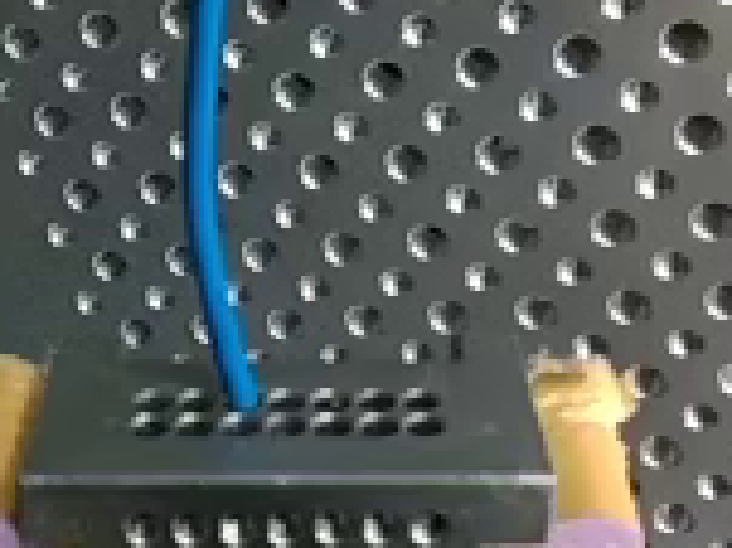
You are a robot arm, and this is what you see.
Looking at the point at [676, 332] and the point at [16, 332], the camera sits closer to the point at [676, 332].
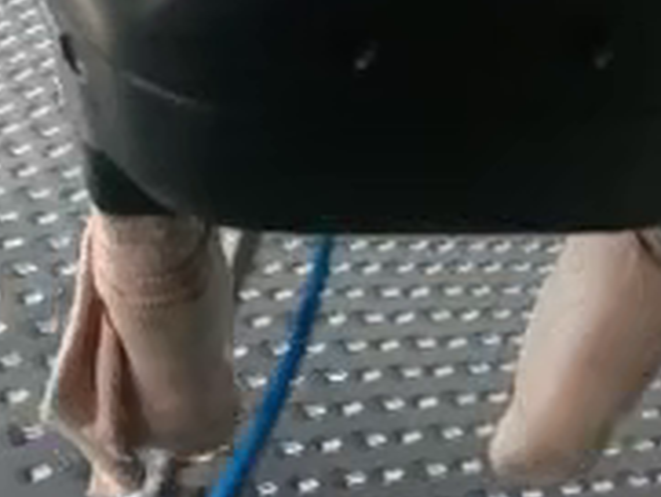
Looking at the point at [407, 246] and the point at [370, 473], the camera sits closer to the point at [370, 473].
